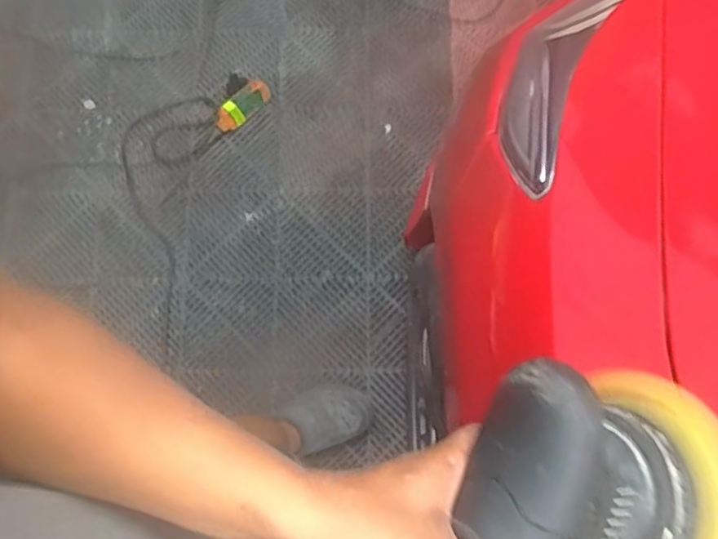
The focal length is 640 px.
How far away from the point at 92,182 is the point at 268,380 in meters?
0.605

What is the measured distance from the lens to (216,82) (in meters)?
1.487

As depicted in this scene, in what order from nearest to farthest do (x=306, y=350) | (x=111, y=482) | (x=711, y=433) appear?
(x=111, y=482) → (x=711, y=433) → (x=306, y=350)

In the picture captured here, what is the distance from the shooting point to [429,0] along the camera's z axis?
1527 mm

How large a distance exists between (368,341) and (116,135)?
74.2cm

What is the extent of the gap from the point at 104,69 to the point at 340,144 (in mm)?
584

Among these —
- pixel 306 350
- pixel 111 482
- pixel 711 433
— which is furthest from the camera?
pixel 306 350

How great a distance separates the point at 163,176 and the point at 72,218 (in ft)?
0.710

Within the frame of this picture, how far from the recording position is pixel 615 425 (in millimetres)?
387

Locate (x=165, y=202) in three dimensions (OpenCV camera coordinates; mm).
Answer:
(-435, -151, 1443)

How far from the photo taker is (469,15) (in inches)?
59.39

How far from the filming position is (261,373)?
1327mm

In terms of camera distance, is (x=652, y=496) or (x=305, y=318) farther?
(x=305, y=318)

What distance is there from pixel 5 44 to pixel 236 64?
593mm

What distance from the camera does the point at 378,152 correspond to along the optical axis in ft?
4.703

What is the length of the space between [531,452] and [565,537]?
45 mm

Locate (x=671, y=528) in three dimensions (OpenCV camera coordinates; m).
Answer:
(0.173, 0.144, 0.358)

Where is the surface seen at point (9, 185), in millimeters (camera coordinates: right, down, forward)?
(-773, -185, 1422)

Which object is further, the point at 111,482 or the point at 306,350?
the point at 306,350

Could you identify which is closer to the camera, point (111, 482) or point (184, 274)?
point (111, 482)

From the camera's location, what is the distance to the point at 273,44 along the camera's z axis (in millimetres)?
1492

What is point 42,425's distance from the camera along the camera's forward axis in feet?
1.099

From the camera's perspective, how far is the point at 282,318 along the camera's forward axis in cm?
137.2
